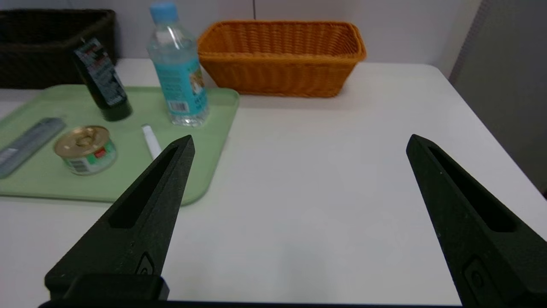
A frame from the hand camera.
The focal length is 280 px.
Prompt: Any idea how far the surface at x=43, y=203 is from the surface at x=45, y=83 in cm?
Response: around 34.0 cm

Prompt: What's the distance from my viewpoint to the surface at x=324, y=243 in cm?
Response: around 28.4 cm

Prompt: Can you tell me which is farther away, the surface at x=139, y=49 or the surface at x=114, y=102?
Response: the surface at x=139, y=49

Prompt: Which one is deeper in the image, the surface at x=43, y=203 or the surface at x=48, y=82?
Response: the surface at x=48, y=82

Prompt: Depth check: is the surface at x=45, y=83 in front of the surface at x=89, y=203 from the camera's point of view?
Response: no

